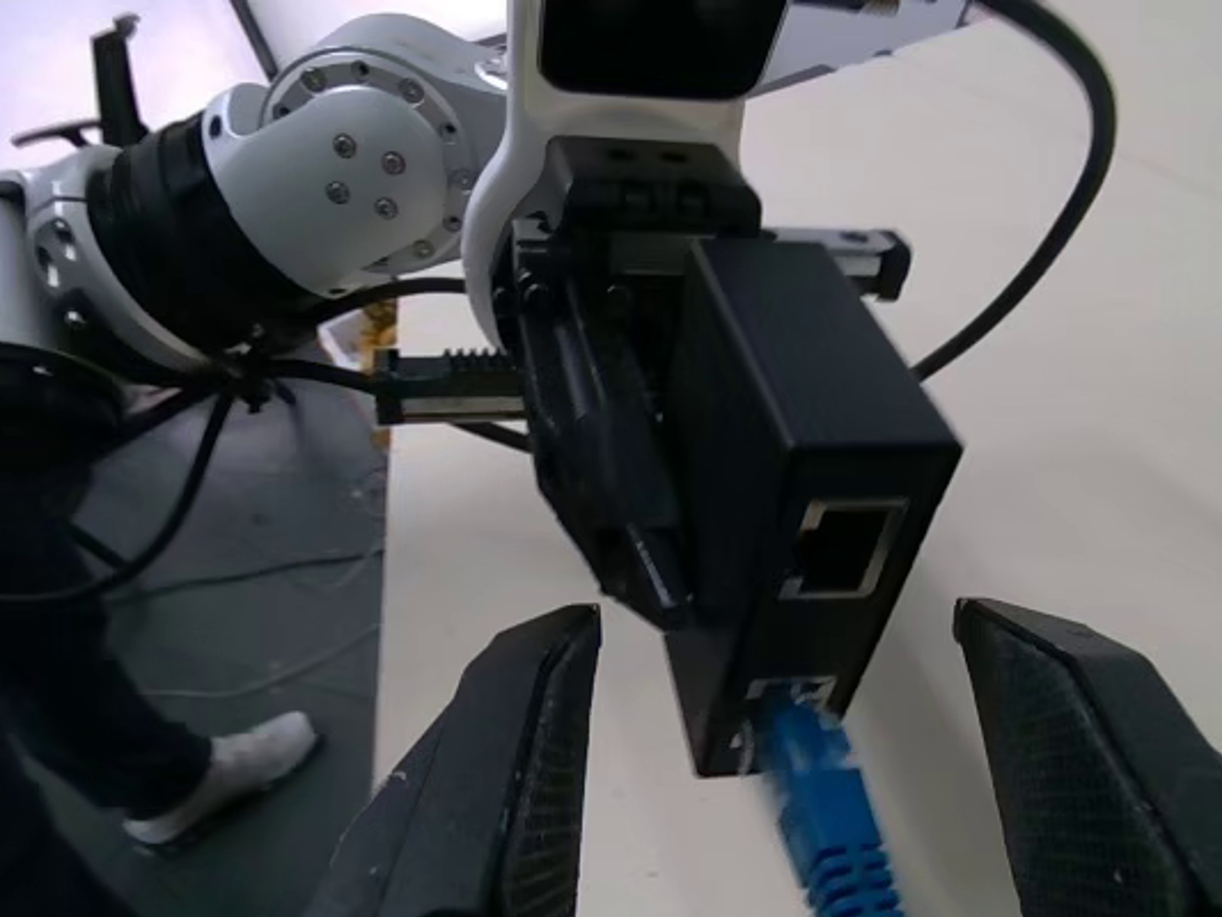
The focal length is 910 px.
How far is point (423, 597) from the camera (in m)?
0.30
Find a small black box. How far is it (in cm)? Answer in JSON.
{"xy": [815, 448], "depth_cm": 8.8}
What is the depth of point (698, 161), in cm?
15.8
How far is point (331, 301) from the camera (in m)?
0.24
